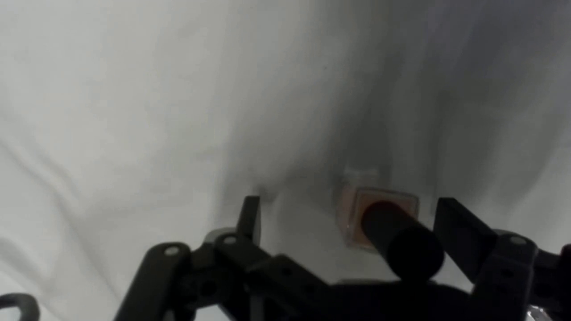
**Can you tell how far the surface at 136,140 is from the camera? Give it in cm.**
17.5 cm

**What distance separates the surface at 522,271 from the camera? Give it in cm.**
9.2 cm

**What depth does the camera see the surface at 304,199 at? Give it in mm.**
178 mm

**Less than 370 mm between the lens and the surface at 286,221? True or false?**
True

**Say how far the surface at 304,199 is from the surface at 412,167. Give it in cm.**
5.9 cm

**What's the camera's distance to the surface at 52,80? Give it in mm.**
169 mm

